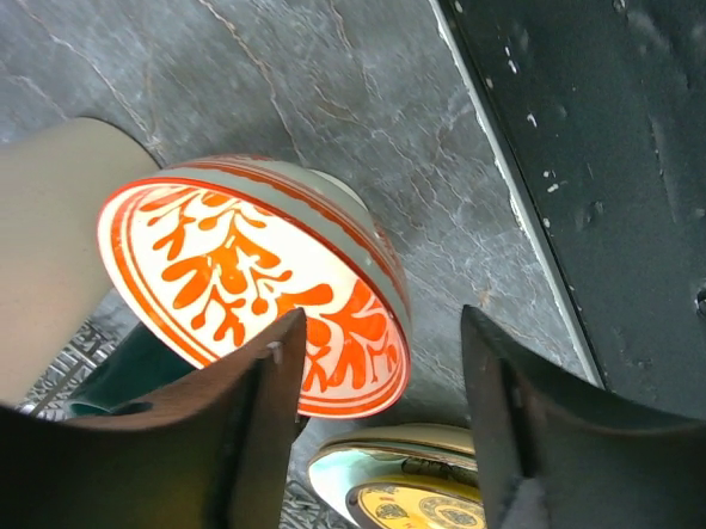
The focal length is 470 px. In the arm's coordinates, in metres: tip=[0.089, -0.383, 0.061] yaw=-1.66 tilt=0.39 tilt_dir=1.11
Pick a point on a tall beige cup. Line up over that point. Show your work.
Tall beige cup: at (60, 174)
Spot straight below the gripper: (429, 226)
Offset right in the image ≈ -0.134 m
Offset up in the image ≈ 0.019 m
Image right, in the arm's axes = (cos(yaw), sin(yaw)) = (cos(-1.66), sin(-1.66)) = (-0.089, -0.996)
Image up, in the arm's axes = (-sin(yaw), cos(yaw)) = (0.996, -0.089)
Move = offset right × image right + offset up × image up = -0.134 × (-0.089, -0.996) + 0.019 × (0.996, -0.089) = (0.031, 0.132) m
Target = tip + move = (0.089, -0.383) + (0.031, 0.132) = (0.120, -0.251) m
Length of the move = √(0.031² + 0.132²) = 0.136 m
Lined up before moving (within 0.02 m)? 0.136 ≥ 0.02, so no
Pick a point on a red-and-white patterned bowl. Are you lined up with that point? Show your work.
Red-and-white patterned bowl: at (219, 244)
Spot straight below the gripper: (429, 226)
Offset right in the image ≈ -0.081 m
Offset up in the image ≈ -0.011 m
Image right, in the arm's axes = (cos(yaw), sin(yaw)) = (cos(-1.66), sin(-1.66)) = (-0.089, -0.996)
Image up, in the arm's axes = (-sin(yaw), cos(yaw)) = (0.996, -0.089)
Move = offset right × image right + offset up × image up = -0.081 × (-0.089, -0.996) + (-0.011) × (0.996, -0.089) = (-0.004, 0.082) m
Target = tip + move = (0.089, -0.383) + (-0.004, 0.082) = (0.085, -0.301) m
Length of the move = √((-0.004)² + 0.082²) = 0.082 m
Lined up (within 0.02 m)? 0.082 ≥ 0.02, so no
